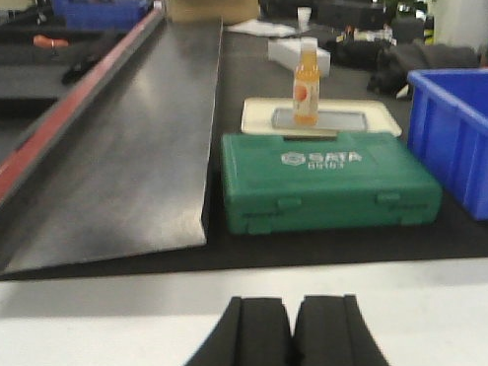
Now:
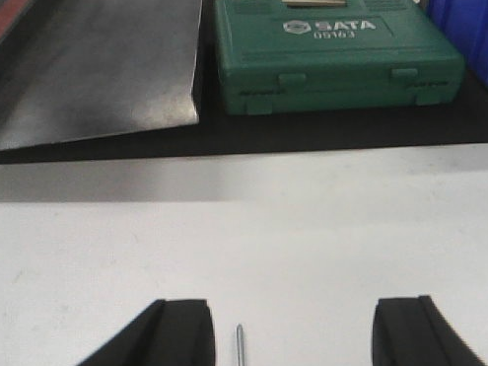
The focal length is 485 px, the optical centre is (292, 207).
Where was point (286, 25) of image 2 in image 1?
[284, 157]
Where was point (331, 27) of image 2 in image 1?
[323, 158]
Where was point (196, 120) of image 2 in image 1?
[204, 241]
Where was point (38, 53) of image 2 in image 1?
[63, 181]
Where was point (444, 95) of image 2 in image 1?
[425, 216]
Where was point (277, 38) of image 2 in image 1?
[276, 169]
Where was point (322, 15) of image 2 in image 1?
[315, 148]
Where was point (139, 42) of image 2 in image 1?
[153, 171]
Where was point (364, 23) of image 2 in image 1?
[351, 155]
